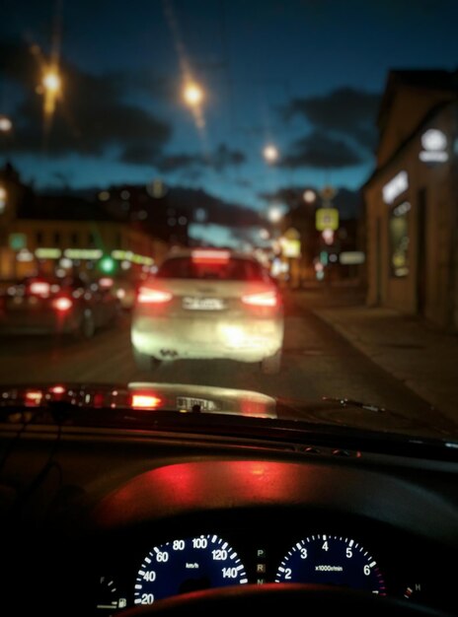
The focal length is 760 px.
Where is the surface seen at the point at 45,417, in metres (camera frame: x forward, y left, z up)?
(3.28, 0.79, -0.47)

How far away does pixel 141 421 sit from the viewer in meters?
3.28

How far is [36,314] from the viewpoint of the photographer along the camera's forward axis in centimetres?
1712

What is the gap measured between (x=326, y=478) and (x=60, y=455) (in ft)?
3.46

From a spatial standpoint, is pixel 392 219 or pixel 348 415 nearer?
pixel 348 415

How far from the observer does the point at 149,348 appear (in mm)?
10367

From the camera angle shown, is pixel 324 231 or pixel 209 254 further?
pixel 324 231

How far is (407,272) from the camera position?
24047mm

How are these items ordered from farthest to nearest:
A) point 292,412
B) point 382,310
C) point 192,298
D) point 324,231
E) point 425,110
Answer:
point 324,231, point 382,310, point 425,110, point 192,298, point 292,412

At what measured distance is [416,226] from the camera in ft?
73.8

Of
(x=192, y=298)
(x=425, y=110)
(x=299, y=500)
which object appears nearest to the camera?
(x=299, y=500)

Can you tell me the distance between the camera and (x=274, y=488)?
9.54 ft

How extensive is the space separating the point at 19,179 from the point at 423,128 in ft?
192

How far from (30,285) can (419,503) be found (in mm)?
15409

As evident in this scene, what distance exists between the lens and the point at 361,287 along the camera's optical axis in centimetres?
4981

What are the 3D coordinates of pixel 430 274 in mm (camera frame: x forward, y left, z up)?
(20297, -5363, 905)

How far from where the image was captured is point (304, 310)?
93.4 feet

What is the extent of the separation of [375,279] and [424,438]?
27.8 meters

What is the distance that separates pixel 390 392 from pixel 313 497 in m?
7.26

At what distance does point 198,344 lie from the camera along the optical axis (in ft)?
33.6

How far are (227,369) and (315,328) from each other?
29.4 ft

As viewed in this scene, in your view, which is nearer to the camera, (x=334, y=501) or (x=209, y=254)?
(x=334, y=501)

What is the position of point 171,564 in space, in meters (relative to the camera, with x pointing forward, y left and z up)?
(2.81, 0.21, -0.94)
